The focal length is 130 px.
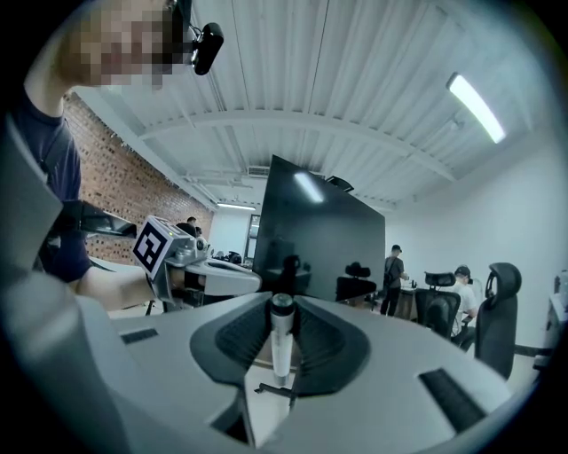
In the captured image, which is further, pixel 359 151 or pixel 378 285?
pixel 359 151

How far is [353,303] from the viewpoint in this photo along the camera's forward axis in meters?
0.994

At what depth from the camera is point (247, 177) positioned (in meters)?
2.395

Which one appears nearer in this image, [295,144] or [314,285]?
[314,285]

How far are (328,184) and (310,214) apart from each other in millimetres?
256

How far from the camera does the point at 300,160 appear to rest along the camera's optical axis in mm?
2251

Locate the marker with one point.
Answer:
[281,341]

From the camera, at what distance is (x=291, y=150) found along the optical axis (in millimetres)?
2035

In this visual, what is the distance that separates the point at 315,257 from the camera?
62.3cm

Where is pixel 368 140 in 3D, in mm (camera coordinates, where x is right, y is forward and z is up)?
(1079, 1337, 1091)

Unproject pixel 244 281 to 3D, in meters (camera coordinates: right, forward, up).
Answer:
(-0.053, 0.173, -0.075)

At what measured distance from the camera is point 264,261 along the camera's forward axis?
0.497 m

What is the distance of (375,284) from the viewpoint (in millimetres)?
926

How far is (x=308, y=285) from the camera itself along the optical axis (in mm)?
585

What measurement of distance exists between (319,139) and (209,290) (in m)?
2.186

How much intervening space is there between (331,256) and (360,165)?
219.8cm

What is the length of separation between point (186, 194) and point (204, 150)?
1.600 metres

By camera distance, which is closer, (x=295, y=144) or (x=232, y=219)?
(x=295, y=144)
